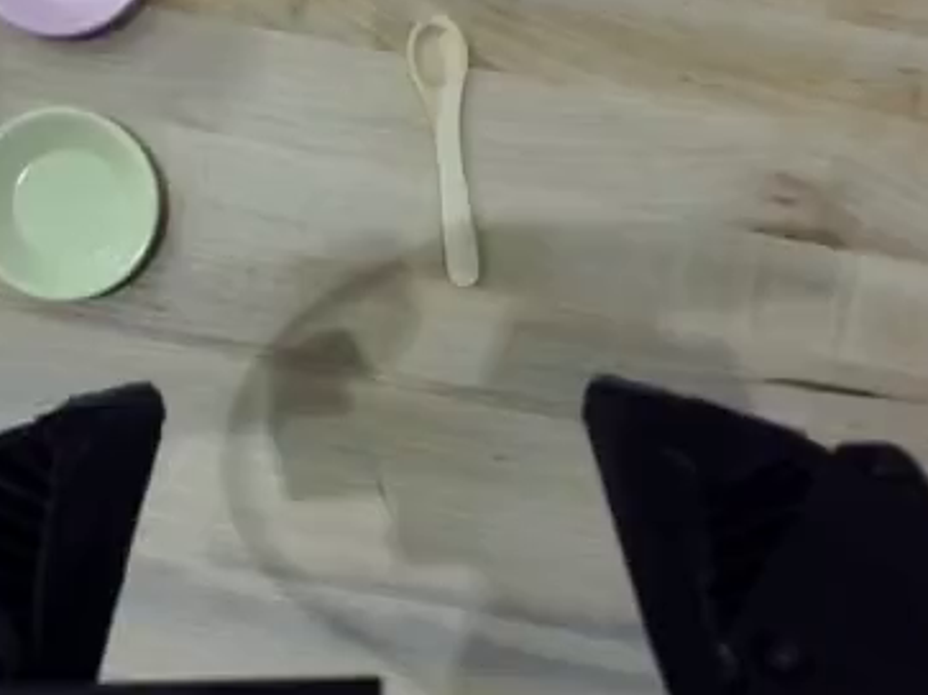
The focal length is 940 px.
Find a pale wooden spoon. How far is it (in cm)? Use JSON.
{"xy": [448, 144], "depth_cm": 38.3}
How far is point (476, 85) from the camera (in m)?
0.386
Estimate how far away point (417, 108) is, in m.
0.387
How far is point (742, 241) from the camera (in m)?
0.387
